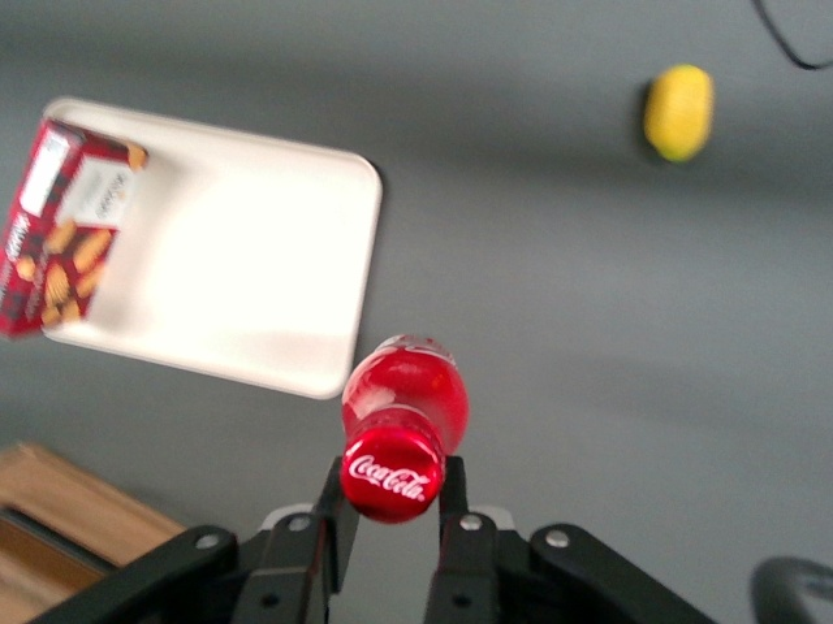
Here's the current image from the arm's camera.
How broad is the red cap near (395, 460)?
2.5 centimetres

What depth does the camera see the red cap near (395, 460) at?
12.1 centimetres

